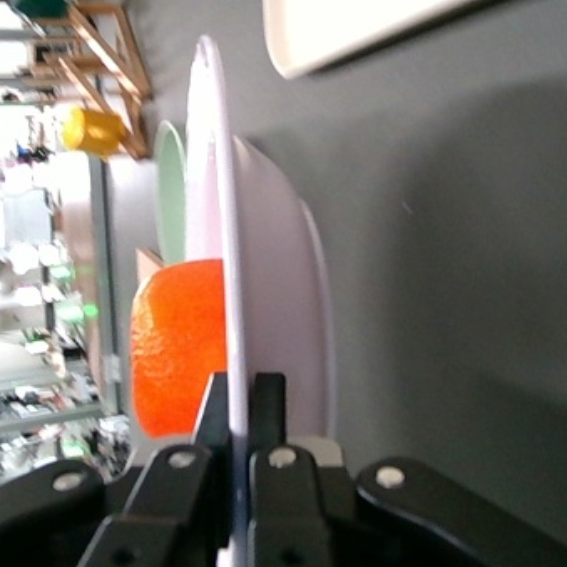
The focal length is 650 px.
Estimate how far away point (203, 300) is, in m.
0.200
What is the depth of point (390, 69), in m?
0.301
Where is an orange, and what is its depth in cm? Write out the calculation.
Pixel: (178, 310)
Opposite edges: (175, 264), (181, 431)
Span in the image = √((181 - 175)² + (431 - 264)²) = 167 px
True span ≈ 5.3 cm
Distance = focal length · true span / span in the image = 650 · 5.3 / 167 = 20.6 cm
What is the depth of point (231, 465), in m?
0.131
